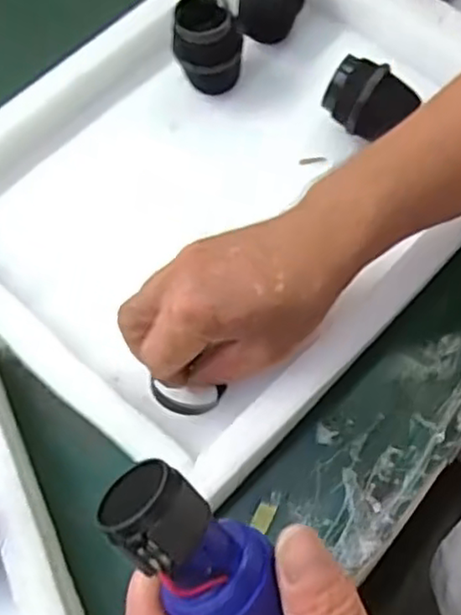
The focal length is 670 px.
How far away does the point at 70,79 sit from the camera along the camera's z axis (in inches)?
19.05

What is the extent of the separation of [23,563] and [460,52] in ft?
1.41

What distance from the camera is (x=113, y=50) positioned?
0.49 meters

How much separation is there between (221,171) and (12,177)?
141 mm

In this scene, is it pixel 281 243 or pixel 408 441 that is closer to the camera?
pixel 281 243

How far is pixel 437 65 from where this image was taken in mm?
482

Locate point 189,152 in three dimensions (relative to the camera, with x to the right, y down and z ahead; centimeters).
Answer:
(-2.7, -10.9, 48.5)

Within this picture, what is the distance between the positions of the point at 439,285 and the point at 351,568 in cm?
18.8

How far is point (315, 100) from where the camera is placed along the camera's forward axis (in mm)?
482

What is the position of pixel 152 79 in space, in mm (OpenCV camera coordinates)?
(-54, -163, 498)

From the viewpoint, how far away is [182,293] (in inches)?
13.40

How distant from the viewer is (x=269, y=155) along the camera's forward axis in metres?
0.48

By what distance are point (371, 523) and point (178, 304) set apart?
0.17 meters

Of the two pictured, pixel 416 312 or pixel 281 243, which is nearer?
pixel 281 243

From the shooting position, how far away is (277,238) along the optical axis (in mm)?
350

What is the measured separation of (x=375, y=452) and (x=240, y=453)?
8.6 centimetres

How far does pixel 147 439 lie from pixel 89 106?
24.8 cm

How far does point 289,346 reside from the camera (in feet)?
1.15

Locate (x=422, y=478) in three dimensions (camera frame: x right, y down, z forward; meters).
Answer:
(0.114, 0.101, 0.380)

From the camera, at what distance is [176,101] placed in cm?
49.3
